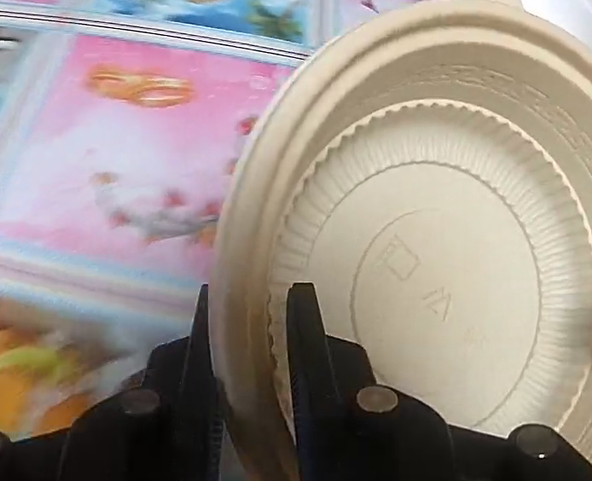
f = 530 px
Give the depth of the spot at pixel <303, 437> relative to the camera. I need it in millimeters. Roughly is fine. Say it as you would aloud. Eighty-one millimetres.
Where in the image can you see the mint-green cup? No mint-green cup visible.
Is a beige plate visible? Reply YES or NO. YES.
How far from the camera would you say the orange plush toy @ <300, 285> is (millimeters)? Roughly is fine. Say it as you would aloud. Not in this picture.
